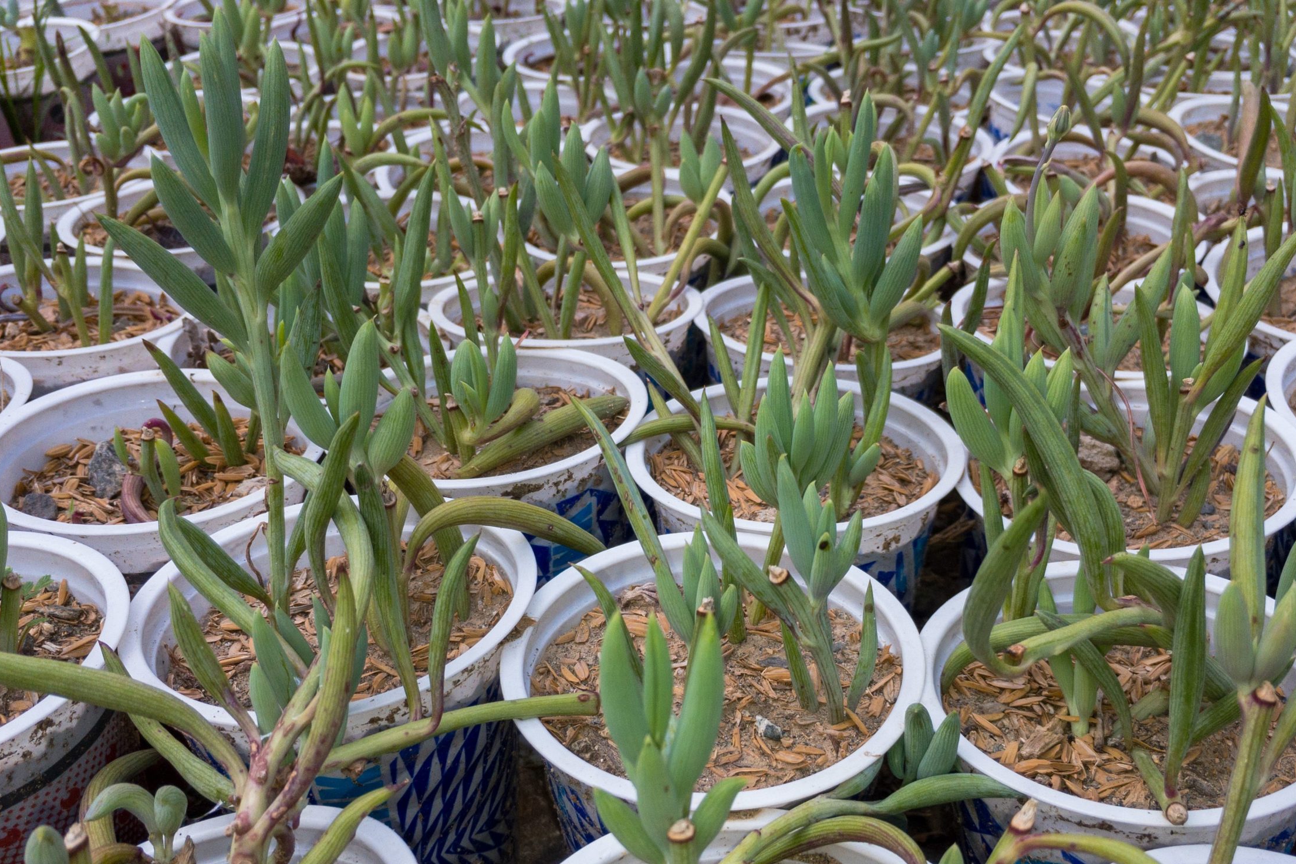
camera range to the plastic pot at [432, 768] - 31.8 cm.
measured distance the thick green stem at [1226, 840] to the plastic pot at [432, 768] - 16.8 cm.
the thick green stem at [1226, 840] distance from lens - 24.2 cm.
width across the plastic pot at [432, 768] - 7.2 cm.
